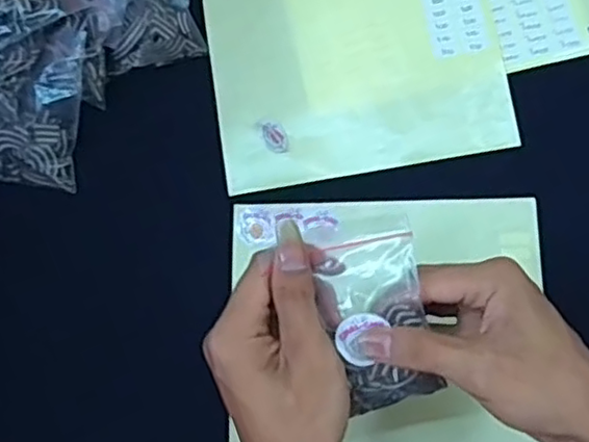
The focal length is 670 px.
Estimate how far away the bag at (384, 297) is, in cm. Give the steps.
Edge pixels: (351, 219), (396, 404)
Physical size: about 9.8 cm
Size in pixels = sqrt((396 - 351)^2 + (404 - 219)^2) = 190 px
Distance from the camera = focal length * physical size / size in pixels = 670 * 9.8 / 190 = 34.6 cm
